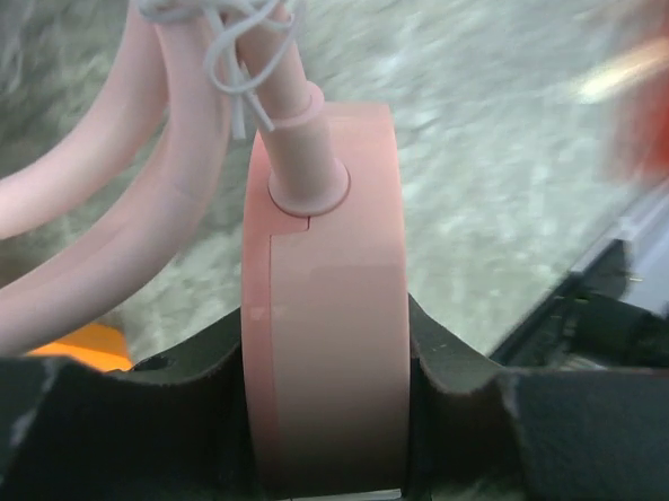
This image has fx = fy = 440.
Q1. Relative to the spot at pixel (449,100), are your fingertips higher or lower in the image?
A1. lower

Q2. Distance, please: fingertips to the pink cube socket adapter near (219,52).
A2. 99 millimeters

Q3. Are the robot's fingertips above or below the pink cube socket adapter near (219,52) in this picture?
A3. below

